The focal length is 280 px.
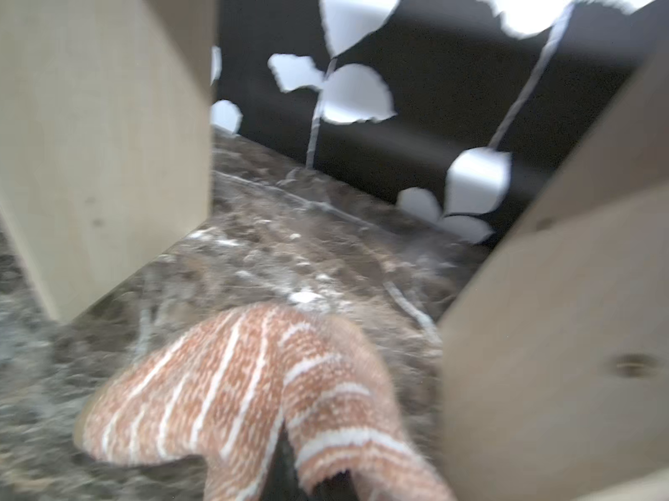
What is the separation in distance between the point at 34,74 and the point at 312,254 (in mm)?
214

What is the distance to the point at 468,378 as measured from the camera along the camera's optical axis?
19.0 centimetres

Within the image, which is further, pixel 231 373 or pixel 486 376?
pixel 486 376

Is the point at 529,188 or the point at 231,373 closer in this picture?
the point at 231,373

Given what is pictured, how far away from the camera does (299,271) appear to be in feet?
0.834

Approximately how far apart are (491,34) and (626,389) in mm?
350

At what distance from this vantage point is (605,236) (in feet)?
0.444

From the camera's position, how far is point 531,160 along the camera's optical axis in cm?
37.3

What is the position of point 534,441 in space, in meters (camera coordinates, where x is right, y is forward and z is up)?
(0.088, 0.133, -0.079)

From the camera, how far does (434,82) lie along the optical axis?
1.193 ft

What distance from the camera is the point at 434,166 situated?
407 millimetres

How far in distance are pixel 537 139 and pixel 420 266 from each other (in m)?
0.203

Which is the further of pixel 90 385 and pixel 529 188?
pixel 529 188

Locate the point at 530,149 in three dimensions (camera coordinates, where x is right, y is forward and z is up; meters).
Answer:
(0.233, 0.368, 0.113)

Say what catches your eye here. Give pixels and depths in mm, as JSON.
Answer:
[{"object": "cloth", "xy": [255, 390], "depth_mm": 94}]

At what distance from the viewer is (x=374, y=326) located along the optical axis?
0.234 metres

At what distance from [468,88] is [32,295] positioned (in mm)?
452

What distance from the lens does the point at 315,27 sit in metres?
0.366
